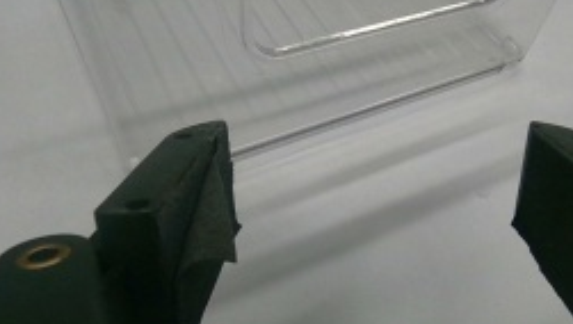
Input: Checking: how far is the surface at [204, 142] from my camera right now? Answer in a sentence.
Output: The camera sees the surface at [204, 142] at a depth of 9.7 centimetres.
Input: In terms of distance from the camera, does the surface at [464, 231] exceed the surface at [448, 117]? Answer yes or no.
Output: No
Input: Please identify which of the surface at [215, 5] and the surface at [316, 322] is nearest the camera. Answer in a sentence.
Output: Between the surface at [316, 322] and the surface at [215, 5], the nearer to the camera turns out to be the surface at [316, 322].
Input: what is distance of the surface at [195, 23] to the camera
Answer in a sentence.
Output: The depth of the surface at [195, 23] is 19.4 centimetres.
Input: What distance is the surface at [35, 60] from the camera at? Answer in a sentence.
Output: Measured from the camera, the surface at [35, 60] is 17.9 centimetres away.
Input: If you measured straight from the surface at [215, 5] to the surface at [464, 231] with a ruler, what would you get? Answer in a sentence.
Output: The surface at [215, 5] and the surface at [464, 231] are 12.8 centimetres apart.
